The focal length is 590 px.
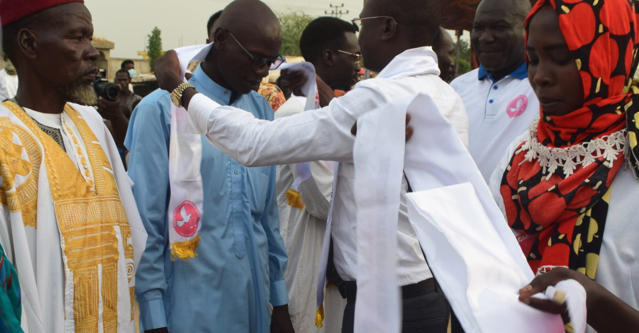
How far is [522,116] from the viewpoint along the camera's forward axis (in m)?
3.69

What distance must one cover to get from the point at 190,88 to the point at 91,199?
0.61m

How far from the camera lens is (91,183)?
2147 millimetres

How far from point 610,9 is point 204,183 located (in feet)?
5.62

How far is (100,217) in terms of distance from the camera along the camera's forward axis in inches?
83.3

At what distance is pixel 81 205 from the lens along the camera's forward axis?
2058 millimetres

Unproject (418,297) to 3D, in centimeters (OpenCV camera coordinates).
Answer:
(39, 52, 237)

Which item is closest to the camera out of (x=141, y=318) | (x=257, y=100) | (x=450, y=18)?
(x=141, y=318)

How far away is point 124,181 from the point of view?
2307mm

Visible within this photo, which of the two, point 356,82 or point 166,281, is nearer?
point 166,281

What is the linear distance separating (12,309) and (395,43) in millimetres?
1754

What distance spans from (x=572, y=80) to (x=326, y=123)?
0.81 m

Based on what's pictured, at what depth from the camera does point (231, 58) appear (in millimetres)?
2785

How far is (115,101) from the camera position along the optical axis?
3.27 metres

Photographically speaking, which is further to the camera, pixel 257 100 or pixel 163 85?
pixel 257 100

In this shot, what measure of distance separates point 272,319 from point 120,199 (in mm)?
1122

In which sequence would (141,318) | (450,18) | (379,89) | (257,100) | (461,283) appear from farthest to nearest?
(450,18), (257,100), (141,318), (379,89), (461,283)

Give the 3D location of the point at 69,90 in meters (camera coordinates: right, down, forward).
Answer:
(-0.95, -0.29, 2.19)

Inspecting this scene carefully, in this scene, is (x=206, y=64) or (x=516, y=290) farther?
(x=206, y=64)

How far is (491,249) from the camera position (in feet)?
4.49

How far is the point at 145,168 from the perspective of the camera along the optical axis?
258 centimetres

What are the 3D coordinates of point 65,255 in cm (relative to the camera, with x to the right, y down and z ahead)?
(-86, 30, 196)

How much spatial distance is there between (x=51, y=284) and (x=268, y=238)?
1247mm
